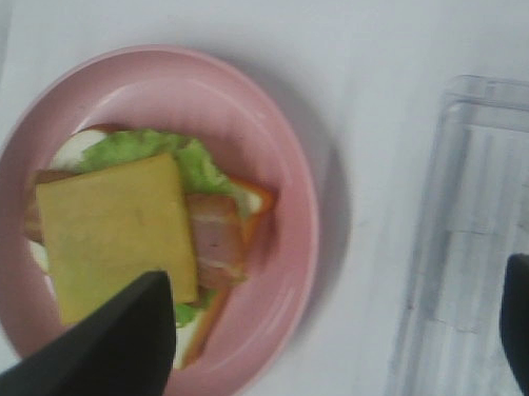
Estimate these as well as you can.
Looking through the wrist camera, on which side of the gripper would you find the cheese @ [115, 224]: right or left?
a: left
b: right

a

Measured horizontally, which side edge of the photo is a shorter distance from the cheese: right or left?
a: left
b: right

a

